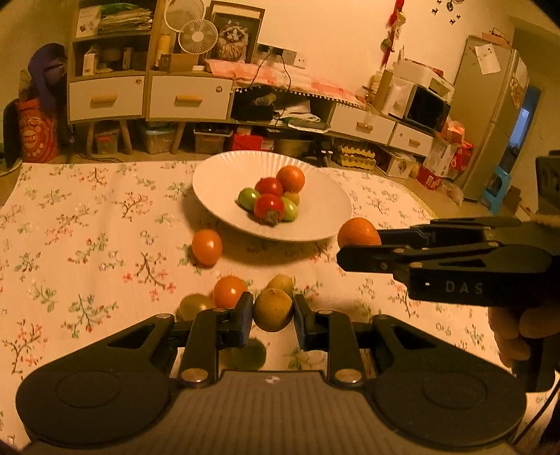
the plate at (315, 224) z distance from camera (cm): 32.1
camera-to-spot at pixel (300, 224) distance (cm): 32.3
camera-to-small round yellow-brown fruit at (272, 313) distance (cm): 13.0
the tabletop at (70, 245) depth (from camera) (cm): 22.4
the floral-clothed bench at (88, 224) camera depth (cm): 25.4
